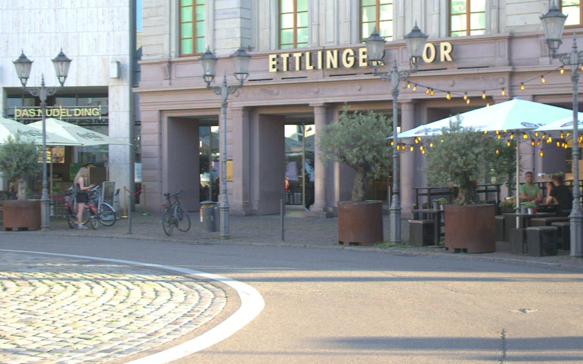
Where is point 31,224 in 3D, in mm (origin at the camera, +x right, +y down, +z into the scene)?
(-6563, 1067, 29338)

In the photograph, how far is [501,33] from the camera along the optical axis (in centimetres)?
3066

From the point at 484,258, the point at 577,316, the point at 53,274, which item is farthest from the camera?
the point at 484,258

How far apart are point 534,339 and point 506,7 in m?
22.2

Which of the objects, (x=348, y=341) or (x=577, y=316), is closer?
(x=348, y=341)

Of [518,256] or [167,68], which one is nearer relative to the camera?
[518,256]

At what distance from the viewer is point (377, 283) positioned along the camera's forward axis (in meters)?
15.2

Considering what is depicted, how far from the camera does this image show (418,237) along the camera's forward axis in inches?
1028

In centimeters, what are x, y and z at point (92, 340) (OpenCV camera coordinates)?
(-167, 131, 973)

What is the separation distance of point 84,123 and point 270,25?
6563mm

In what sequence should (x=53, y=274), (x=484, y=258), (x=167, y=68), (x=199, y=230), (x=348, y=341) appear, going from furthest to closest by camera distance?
(x=167, y=68), (x=199, y=230), (x=484, y=258), (x=53, y=274), (x=348, y=341)

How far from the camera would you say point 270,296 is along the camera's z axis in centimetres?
1344

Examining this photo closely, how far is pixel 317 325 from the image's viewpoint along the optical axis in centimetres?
1095

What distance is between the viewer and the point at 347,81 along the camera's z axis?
109 ft

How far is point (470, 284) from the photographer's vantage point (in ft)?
49.2

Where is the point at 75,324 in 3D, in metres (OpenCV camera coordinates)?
(-1.99, 1.31, 10.73)

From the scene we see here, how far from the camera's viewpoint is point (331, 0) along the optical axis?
114ft

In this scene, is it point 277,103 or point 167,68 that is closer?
point 277,103

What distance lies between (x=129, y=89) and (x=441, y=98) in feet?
37.6

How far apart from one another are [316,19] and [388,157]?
12.0 meters

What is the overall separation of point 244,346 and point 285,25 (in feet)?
87.8

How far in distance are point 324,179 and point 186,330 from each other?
2735cm

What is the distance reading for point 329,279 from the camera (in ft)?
51.3
